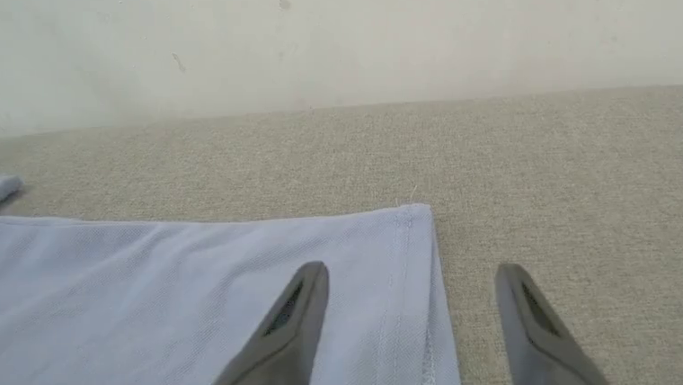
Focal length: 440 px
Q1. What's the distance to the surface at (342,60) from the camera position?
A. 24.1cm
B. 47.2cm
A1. B.

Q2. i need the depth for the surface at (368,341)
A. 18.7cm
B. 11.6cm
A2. A.

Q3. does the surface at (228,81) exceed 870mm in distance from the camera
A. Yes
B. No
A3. B.

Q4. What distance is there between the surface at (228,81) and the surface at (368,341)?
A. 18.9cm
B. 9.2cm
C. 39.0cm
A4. C.

